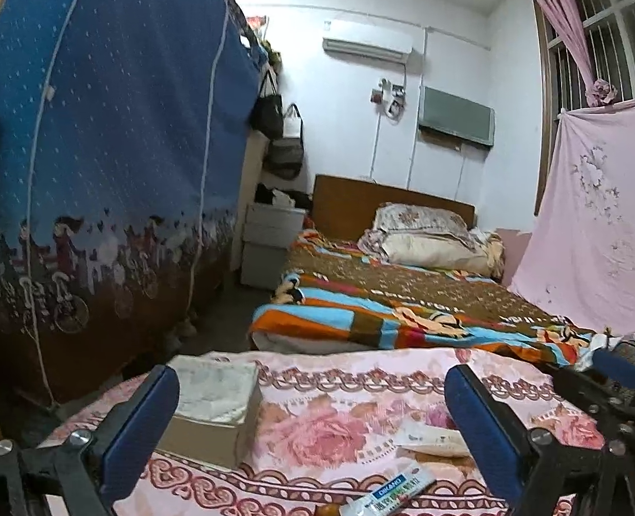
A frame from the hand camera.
Question: Can you see whether point x=369, y=362 or point x=135, y=448 is farther from the camera?
Answer: Point x=369, y=362.

Question: Can you see whether point x=126, y=79 or point x=513, y=105 is farther from the camera?
Answer: Point x=513, y=105.

Question: Can you see whether point x=343, y=83 or point x=259, y=115 is farther from the camera?
Answer: Point x=343, y=83.

